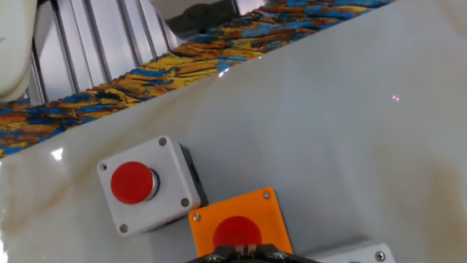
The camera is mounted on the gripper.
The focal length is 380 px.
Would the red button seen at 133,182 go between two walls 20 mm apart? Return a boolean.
False

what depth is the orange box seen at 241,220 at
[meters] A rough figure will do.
0.31 m

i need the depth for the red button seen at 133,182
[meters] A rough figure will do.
0.31 m

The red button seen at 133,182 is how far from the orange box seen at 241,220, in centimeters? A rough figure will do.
9 cm

